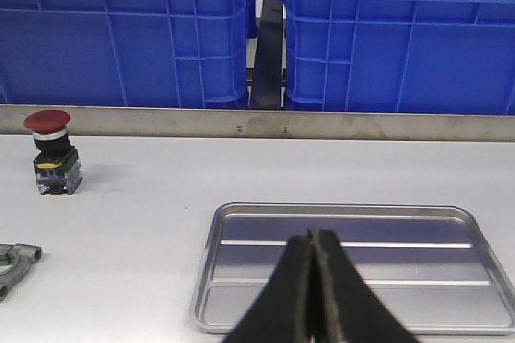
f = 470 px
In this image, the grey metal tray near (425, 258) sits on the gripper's right.
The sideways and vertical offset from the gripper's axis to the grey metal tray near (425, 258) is 9.7 cm right and 16.2 cm down.
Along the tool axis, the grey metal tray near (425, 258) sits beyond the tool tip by 24.1 cm.
